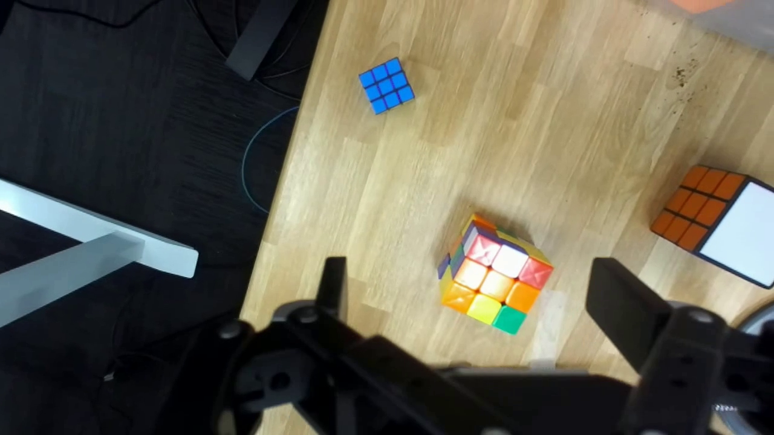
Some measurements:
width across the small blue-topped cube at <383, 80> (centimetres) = 2.9
